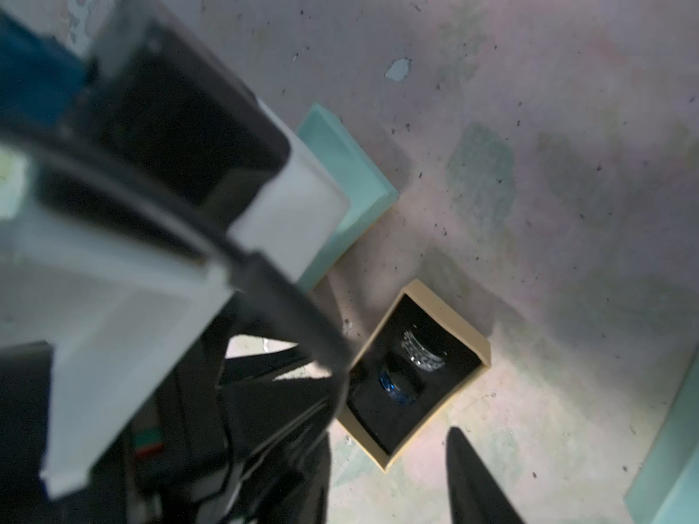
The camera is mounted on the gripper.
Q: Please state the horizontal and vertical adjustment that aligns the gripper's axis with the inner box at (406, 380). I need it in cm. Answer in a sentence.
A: To center the inner box at (406, 380) on the tool axis, the gripper moves 1.3 cm right and 3.1 cm down.
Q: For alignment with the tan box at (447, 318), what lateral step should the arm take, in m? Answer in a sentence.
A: The left-right offset of the tan box at (447, 318) with respect to the end effector is 0.031 m right.
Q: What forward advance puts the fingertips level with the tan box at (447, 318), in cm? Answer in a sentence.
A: Along the gripper's pointing direction, the tan box at (447, 318) lies ahead of the fingertips by 5.4 cm.
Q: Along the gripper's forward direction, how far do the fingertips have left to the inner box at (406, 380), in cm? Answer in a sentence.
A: Moving straight along its axis, the tool tip reaches the level of the inner box at (406, 380) after 5.5 cm.
